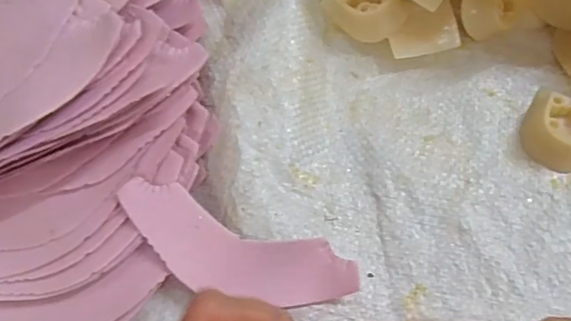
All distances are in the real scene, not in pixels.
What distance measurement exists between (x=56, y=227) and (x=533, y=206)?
239 millimetres

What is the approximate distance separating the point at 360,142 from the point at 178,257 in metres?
0.114

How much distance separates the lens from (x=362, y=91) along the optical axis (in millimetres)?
300

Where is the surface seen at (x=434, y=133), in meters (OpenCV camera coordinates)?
(0.083, -0.015, 0.289)

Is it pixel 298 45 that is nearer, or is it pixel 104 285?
pixel 104 285

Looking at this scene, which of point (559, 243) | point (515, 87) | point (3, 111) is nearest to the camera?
point (3, 111)

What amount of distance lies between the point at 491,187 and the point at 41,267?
0.746 feet

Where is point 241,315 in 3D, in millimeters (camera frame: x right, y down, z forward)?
(-14, 50, 170)

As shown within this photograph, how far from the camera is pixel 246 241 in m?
0.250

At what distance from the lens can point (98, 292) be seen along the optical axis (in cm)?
24.7

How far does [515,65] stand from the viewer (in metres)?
0.301

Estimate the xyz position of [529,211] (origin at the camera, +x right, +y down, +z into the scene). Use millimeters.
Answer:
(129, 27, 271)

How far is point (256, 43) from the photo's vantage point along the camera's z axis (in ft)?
0.939

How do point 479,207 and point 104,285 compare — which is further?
point 479,207

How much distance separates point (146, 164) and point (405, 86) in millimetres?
149

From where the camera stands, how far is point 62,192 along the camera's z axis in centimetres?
25.4

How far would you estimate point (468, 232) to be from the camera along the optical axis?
26.7 cm

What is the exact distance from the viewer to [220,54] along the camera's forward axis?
0.952 feet

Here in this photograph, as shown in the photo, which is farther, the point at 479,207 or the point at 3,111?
the point at 479,207

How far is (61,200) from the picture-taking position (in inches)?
10.03

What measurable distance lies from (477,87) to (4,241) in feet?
0.848

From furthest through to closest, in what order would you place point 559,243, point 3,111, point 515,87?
point 515,87
point 559,243
point 3,111

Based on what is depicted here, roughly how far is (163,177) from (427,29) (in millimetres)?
168
